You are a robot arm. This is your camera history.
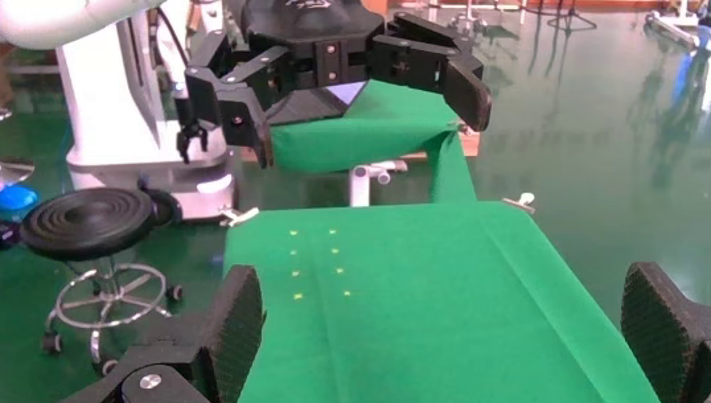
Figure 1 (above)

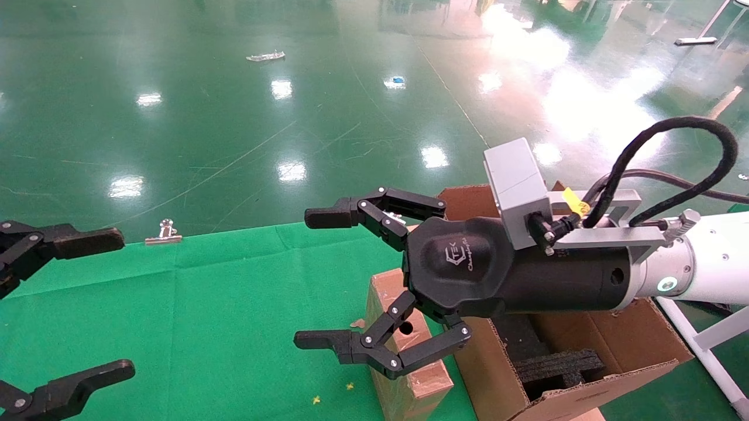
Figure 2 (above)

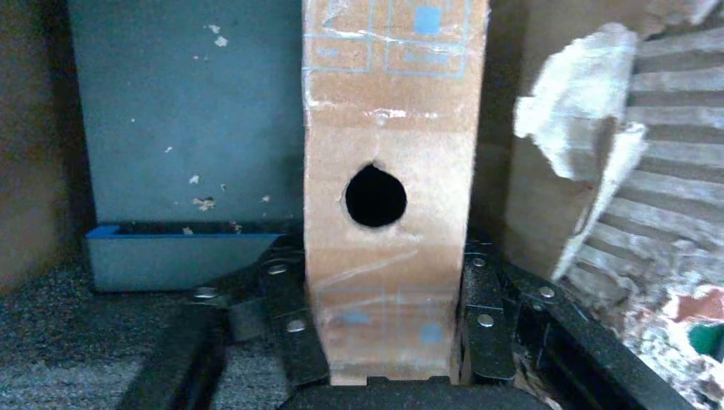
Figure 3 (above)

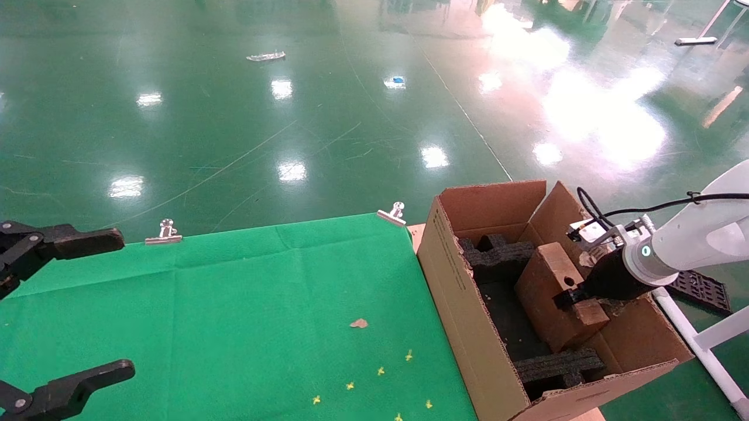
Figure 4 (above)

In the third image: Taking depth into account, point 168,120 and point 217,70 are 0.04 meters apart.
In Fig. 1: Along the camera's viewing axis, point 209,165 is 2.13 meters out.
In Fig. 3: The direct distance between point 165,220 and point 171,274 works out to 0.04 meters.
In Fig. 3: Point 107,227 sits 0.24 meters from the camera.
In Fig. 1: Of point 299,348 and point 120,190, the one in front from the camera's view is point 299,348.
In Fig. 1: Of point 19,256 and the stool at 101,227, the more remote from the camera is point 19,256.
